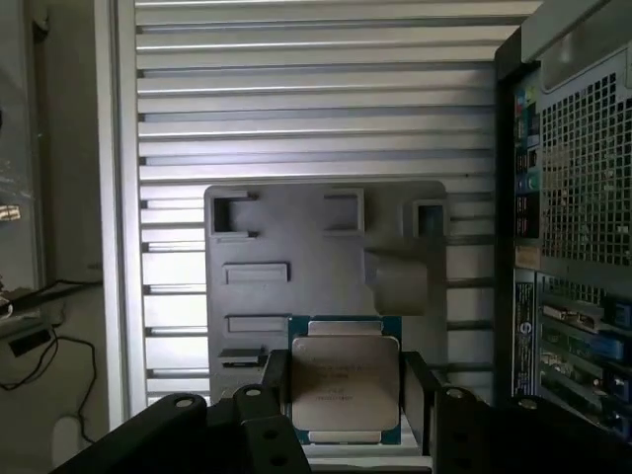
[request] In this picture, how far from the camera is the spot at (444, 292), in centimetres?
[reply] The depth is 35.0 cm.
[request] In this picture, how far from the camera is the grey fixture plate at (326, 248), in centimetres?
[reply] 34.7 cm.
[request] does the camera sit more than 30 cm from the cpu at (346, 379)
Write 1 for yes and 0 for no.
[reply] 0
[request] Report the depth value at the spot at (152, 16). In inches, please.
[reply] I'd estimate 13.8 in.
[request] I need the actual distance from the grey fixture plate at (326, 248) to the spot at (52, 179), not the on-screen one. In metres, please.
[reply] About 1.176 m.
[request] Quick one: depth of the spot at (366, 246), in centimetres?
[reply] I'd estimate 34.7 cm.
